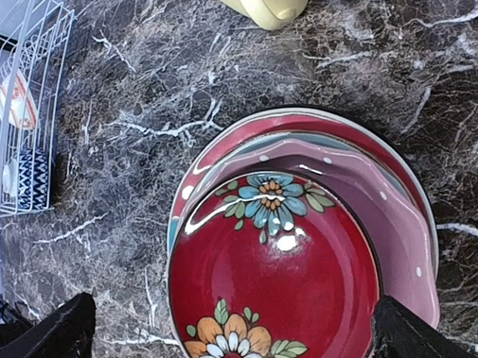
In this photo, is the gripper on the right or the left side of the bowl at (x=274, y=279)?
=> Left.
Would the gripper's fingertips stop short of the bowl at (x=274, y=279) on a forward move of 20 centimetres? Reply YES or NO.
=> NO.
